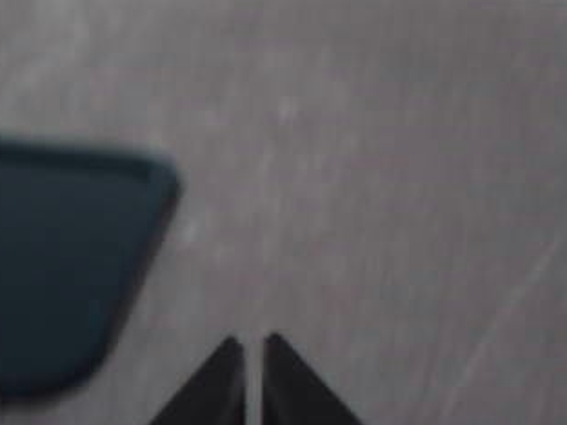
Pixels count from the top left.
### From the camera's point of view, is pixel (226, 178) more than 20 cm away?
yes

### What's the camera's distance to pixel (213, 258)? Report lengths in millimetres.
Approximately 349 mm.

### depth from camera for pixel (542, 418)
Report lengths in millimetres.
Close to 288 mm.

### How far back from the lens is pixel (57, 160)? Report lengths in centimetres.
I'd estimate 39.8 cm.

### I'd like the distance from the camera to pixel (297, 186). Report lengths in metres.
Estimated at 0.402 m.

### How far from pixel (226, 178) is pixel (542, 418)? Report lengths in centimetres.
That's roughly 18.6 cm.

